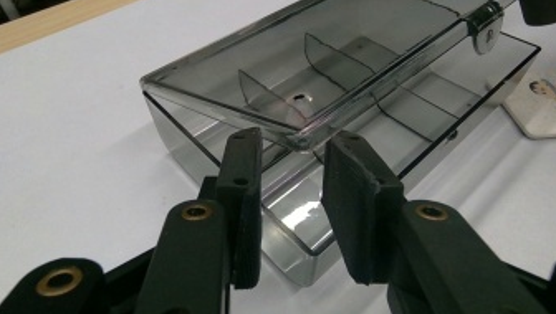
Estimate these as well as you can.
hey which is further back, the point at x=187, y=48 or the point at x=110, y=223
point at x=187, y=48
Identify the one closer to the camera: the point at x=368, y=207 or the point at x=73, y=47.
point at x=368, y=207
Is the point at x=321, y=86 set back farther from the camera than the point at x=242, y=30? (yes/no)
yes
